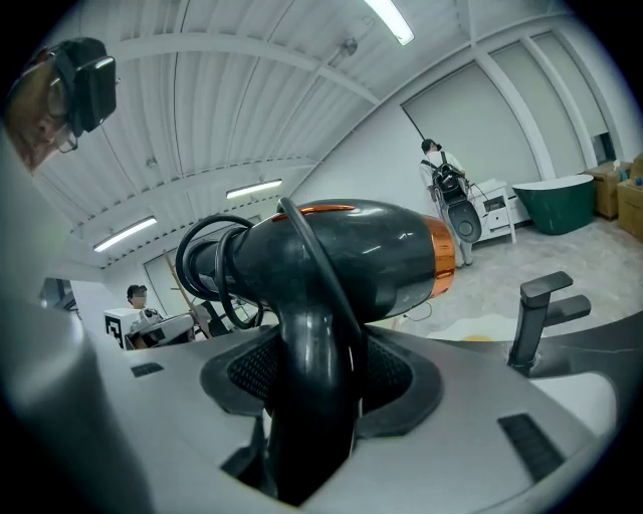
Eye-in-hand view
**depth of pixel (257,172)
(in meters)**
2.528 m

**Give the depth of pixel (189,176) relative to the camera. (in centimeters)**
177.9 cm

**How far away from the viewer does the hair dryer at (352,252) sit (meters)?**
0.066 m

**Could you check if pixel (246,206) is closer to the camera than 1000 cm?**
Yes

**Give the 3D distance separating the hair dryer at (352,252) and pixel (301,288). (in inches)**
1.1 in

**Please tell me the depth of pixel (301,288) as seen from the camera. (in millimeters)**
68 mm

